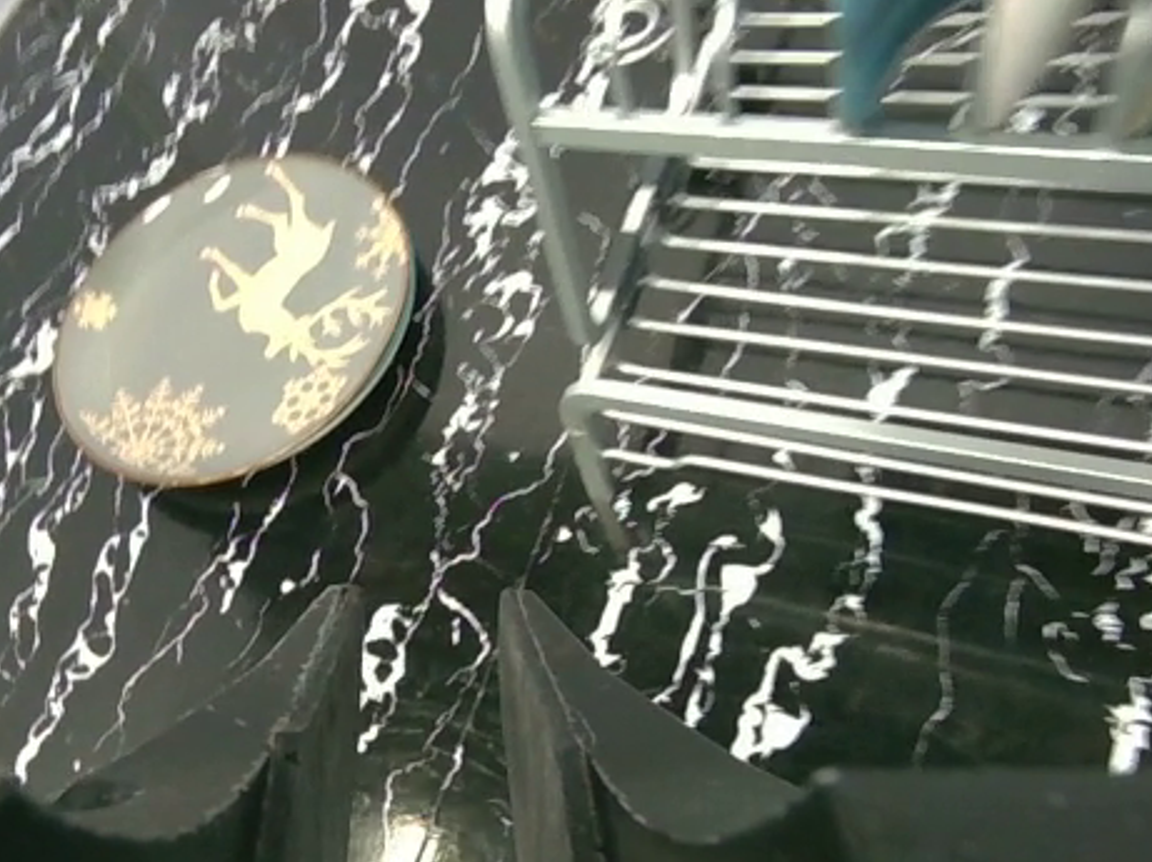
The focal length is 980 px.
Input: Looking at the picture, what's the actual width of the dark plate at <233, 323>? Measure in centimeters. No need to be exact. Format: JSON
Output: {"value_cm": 21}
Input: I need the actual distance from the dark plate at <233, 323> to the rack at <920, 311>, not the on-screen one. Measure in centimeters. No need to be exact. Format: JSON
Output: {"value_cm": 35}
